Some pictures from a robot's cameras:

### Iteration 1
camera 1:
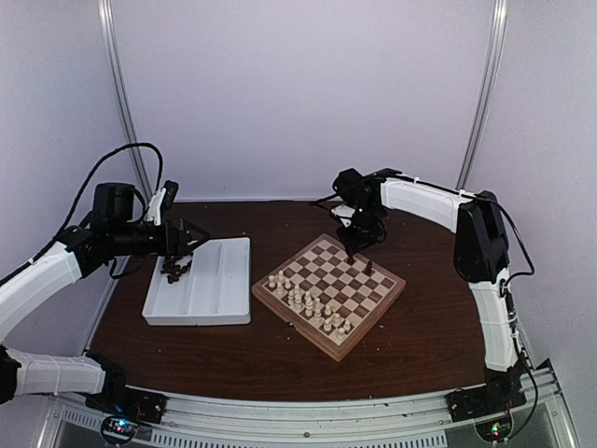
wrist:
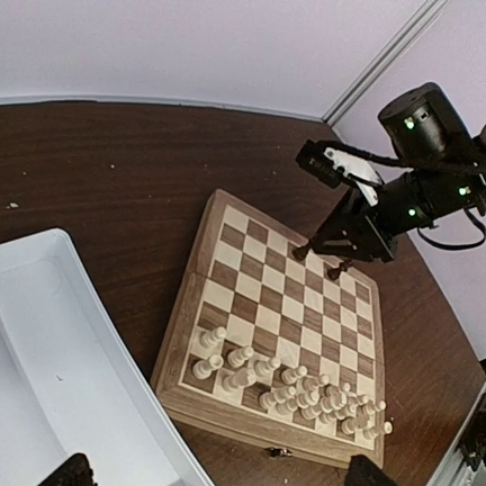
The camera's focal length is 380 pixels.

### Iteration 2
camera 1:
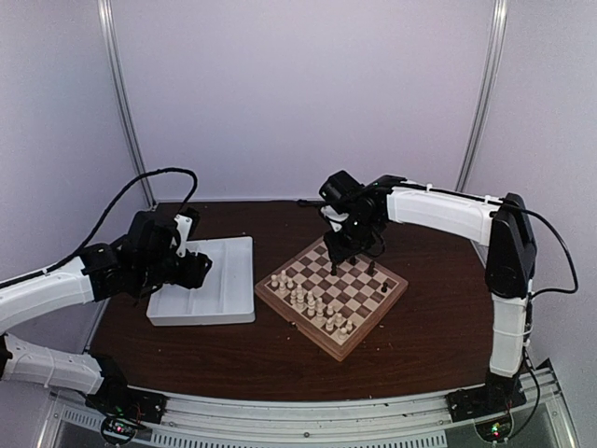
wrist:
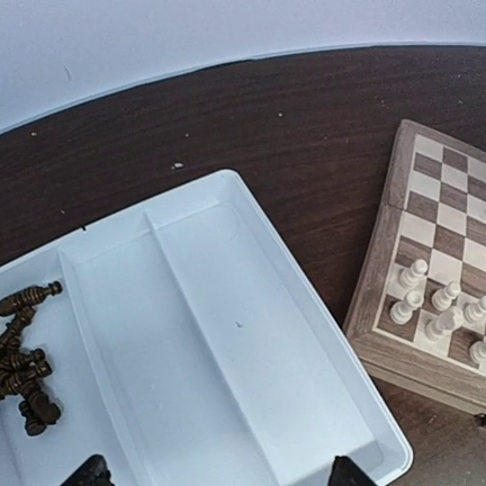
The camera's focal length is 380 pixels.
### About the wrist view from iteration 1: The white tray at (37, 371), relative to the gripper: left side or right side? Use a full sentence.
The white tray at (37, 371) is positioned to the gripper's left.

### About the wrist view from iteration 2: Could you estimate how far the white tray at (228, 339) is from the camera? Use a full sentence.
The z-distance from the camera to the white tray at (228, 339) is 11.2 inches.

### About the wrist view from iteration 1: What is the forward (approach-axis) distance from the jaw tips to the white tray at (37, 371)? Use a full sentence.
Counting only the direction the gripper points, the white tray at (37, 371) is ahead of the jaw tips by 6.5 inches.

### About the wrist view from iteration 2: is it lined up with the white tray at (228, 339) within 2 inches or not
no

